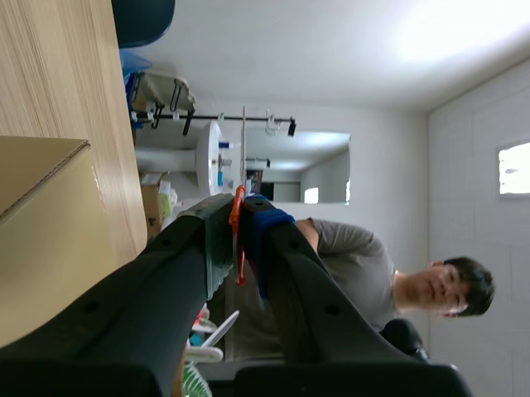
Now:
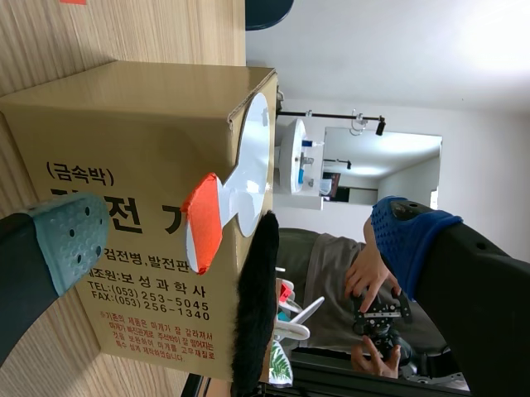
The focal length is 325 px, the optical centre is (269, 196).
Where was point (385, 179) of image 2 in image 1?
[306, 173]
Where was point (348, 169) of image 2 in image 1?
[267, 166]
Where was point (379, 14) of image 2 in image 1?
[282, 19]
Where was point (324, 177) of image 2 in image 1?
[247, 175]
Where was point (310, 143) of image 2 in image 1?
[227, 145]
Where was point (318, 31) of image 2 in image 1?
[224, 32]
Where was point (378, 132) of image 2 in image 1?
[290, 133]
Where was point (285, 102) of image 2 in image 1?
[198, 104]
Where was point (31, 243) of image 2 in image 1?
out of view
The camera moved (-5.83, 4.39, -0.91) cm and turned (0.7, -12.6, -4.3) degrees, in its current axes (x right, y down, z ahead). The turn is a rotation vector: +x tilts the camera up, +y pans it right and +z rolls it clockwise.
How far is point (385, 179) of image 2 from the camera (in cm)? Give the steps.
In image 1: (306, 173)
Lens distortion: small
With the camera's turn undone = (306, 173) rotated by (-0.7, 12.6, 4.3) degrees = (383, 182)
Parallax in y = 182 - 179 = 3 px, too small to triangulate
Estimated depth ≈ 284.7 cm
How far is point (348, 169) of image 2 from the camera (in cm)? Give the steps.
In image 1: (267, 166)
Lens distortion: small
With the camera's turn undone = (267, 166) rotated by (-0.7, 12.6, 4.3) degrees = (342, 172)
Parallax in x = 342 - 348 = -6 px, too small to triangulate
Estimated depth ≈ 283.3 cm
